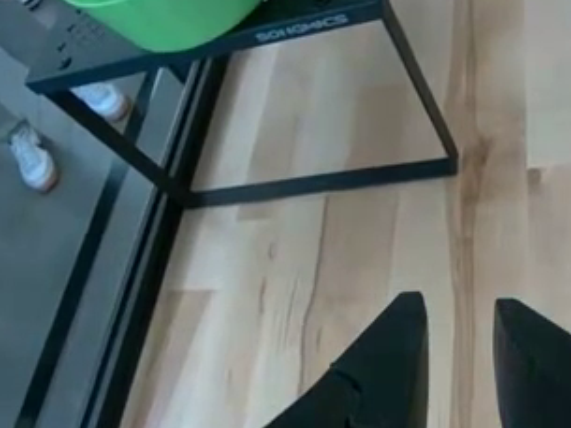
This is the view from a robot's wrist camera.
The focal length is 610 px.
pixel column 311, row 268 depth from viewpoint ... 41.6 centimetres
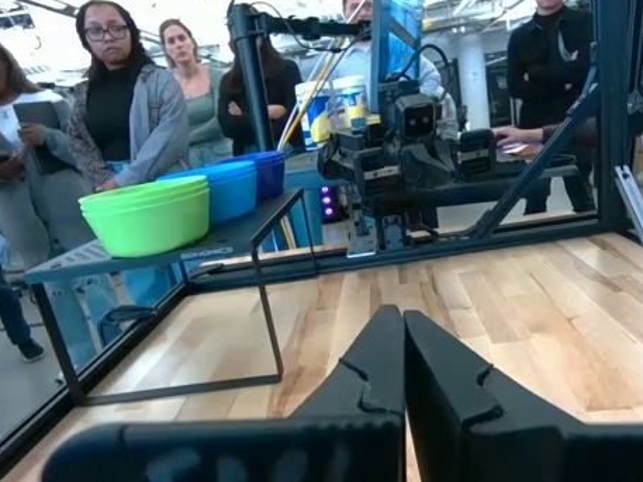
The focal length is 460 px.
pixel column 124, row 87 depth from viewpoint ... 173.5 centimetres
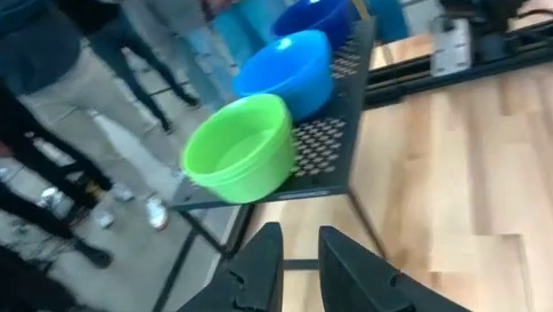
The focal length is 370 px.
pixel column 42, row 225 depth from viewpoint ... 204.0 centimetres
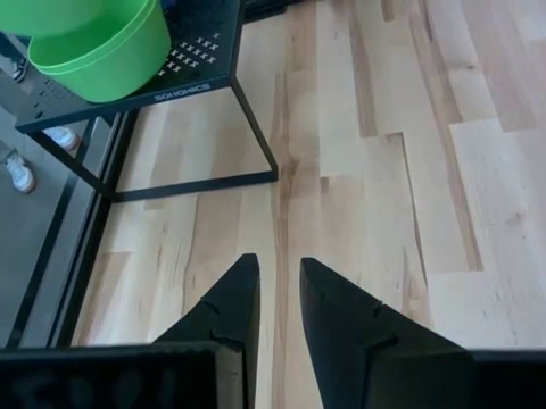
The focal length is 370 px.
pixel column 187, row 142 depth from viewpoint ... 48.1 centimetres
